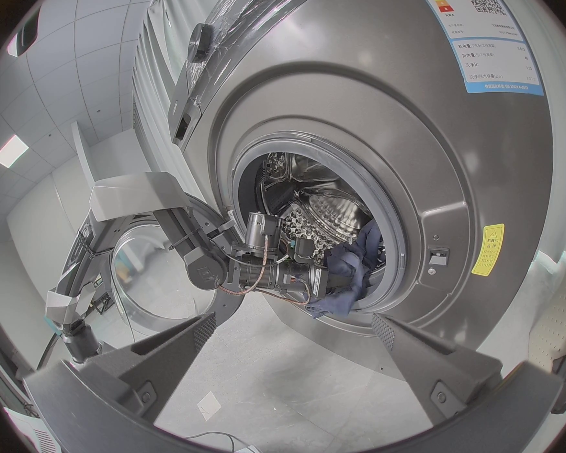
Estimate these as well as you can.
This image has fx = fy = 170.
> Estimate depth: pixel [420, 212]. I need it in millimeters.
123 mm from the camera.
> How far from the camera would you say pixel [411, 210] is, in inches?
The camera is 5 in from pixel [411, 210].
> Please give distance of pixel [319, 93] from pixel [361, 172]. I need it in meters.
Roughly 0.08 m in a straight line.
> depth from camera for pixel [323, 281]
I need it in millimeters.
Its depth is about 247 mm.
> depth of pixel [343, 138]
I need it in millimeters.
About 138 mm.
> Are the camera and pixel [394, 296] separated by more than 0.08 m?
Yes
